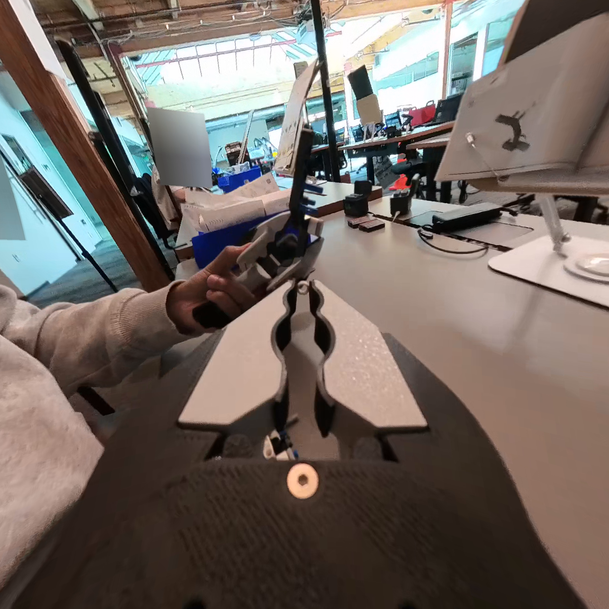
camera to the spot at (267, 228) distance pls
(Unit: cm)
26 centimeters
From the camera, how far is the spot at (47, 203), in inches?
67 inches
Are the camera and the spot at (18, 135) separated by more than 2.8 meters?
yes
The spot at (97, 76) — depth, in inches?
194 inches
